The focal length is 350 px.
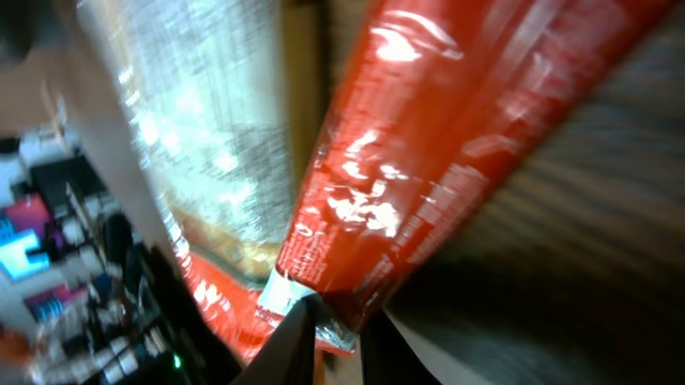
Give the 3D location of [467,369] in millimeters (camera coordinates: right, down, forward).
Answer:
(31, 44, 84)

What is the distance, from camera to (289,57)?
2.72 inches

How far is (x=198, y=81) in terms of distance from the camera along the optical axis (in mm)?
70

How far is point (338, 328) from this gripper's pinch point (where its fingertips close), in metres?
0.007

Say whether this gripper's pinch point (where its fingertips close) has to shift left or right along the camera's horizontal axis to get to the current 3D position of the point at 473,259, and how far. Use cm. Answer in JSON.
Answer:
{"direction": "right", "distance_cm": 2.8}

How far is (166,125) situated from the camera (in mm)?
82

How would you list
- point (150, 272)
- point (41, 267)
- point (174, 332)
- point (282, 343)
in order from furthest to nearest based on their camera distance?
point (41, 267) → point (150, 272) → point (174, 332) → point (282, 343)

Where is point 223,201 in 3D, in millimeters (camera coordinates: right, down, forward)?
(-28, 3, 85)

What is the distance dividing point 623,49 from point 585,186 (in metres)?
0.019

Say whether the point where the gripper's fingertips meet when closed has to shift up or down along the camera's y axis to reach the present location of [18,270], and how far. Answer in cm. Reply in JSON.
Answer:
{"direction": "down", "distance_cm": 65.4}

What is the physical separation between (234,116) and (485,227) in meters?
0.054

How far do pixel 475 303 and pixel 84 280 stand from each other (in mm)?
4001

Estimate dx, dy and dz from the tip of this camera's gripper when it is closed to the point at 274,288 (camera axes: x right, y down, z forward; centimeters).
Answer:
(-1.8, -0.8, 0.1)

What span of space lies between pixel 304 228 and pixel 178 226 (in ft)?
0.161

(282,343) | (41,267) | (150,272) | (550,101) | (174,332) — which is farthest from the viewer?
(41,267)

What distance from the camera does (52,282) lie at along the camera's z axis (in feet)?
10.081

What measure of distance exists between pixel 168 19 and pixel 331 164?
0.042 meters

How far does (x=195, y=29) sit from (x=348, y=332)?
75 millimetres

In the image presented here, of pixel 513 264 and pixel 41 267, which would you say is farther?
pixel 41 267

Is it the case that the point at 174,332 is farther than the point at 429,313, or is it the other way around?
the point at 174,332

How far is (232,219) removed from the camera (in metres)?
0.087

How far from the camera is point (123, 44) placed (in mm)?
79

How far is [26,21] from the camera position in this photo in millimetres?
307

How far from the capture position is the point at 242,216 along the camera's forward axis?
8.5cm

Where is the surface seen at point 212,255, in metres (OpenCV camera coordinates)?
(-0.038, 0.019, 0.103)

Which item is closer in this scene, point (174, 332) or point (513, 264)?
point (513, 264)

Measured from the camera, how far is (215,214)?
89mm
